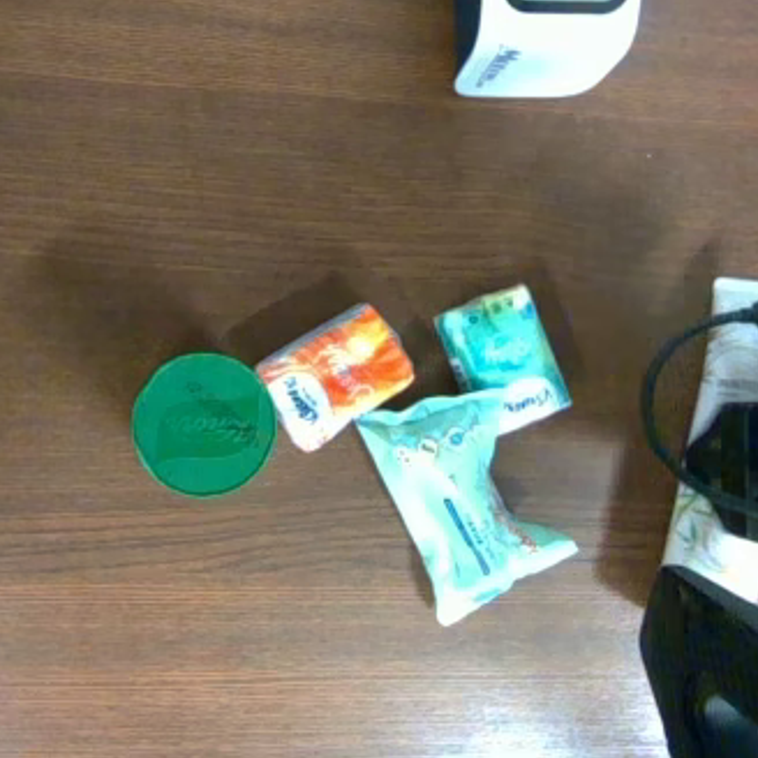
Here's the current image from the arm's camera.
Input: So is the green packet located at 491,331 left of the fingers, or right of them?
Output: Right, as far as I can tell.
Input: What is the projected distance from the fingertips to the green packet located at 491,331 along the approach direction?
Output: I'd say 309 millimeters.
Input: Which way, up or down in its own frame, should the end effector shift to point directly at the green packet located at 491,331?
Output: It's down.
